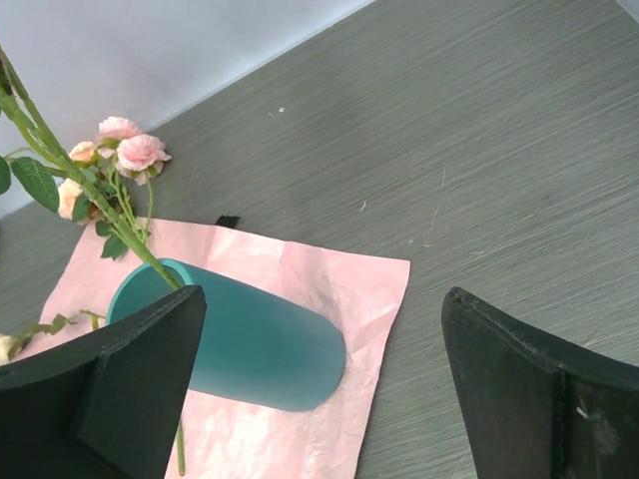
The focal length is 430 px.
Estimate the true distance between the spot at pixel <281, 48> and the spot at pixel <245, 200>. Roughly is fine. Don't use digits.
twenty-six centimetres
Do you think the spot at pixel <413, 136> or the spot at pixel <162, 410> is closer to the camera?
the spot at pixel <162, 410>
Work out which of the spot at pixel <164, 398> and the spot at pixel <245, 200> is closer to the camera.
the spot at pixel <164, 398>
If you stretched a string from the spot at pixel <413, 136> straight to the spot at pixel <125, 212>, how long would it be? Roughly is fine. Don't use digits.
forty-three centimetres
